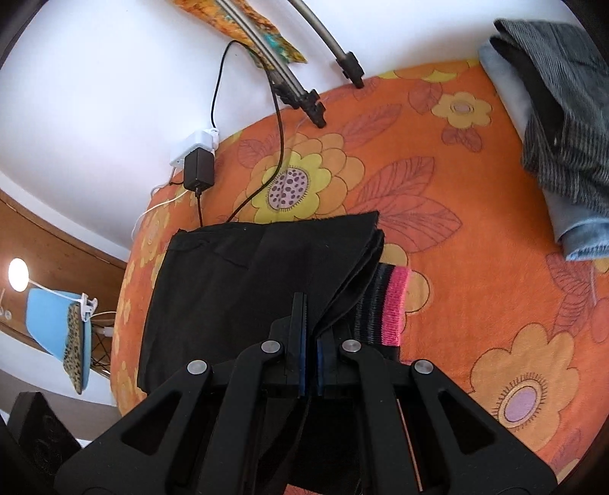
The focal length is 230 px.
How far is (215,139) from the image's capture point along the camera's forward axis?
15.31 inches

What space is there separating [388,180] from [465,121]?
0.352 feet

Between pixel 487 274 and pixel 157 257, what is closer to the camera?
pixel 487 274

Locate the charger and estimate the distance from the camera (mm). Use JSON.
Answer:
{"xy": [198, 168], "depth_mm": 335}

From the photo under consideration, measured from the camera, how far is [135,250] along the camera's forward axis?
54.3cm

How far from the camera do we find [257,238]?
21.2 centimetres

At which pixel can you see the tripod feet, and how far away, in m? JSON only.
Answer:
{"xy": [316, 110], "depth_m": 0.244}

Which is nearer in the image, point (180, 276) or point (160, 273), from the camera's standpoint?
point (180, 276)

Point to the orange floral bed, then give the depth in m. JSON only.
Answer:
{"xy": [476, 289], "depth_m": 0.121}

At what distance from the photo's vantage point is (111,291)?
1199 mm

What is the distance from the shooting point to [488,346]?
0.102 metres

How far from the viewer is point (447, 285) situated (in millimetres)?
134

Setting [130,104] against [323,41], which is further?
[130,104]

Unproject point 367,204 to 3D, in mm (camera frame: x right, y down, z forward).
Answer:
(52, -31, 192)

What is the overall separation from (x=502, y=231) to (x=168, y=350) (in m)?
0.358

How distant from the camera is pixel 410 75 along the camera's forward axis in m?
0.228

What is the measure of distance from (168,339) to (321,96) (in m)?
0.396

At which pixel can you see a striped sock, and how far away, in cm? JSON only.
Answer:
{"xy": [385, 305], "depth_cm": 12.9}

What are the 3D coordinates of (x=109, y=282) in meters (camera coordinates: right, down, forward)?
(-1.394, 0.295, 1.220)

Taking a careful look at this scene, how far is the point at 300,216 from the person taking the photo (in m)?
0.226

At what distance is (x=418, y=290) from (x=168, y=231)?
0.438m
